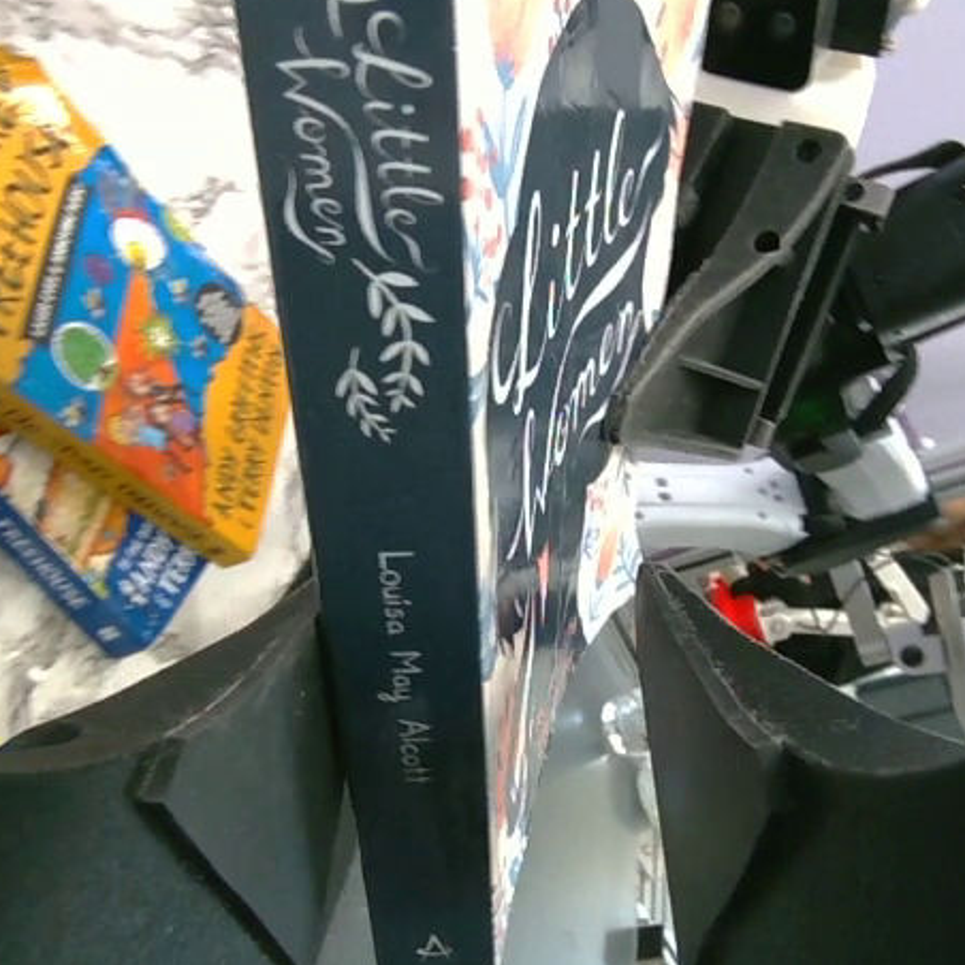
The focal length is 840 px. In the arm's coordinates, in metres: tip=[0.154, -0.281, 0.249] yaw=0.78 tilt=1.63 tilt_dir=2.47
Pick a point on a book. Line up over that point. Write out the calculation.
Book: at (16, 265)
Going straight down, the gripper lands at: (501, 579)
Error right in the image ≈ -0.053 m
Error up in the image ≈ 0.184 m
Image right, in the arm's axes = (cos(yaw), sin(yaw)) = (cos(0.78), sin(0.78)) = (0.711, 0.703)
Image up, in the arm's axes = (-sin(yaw), cos(yaw)) = (-0.703, 0.711)
Move = error right · image right + error up · image up = -0.053 · (0.711, 0.703) + 0.184 · (-0.703, 0.711) = (-0.167, 0.094) m
Target = tip + move = (0.154, -0.281) + (-0.167, 0.094) = (-0.013, -0.187) m
Distance to move = √((-0.167)² + 0.094²) = 0.192 m
Lined up to begin with (within 0.02 m)? 0.192 ≥ 0.02, so no
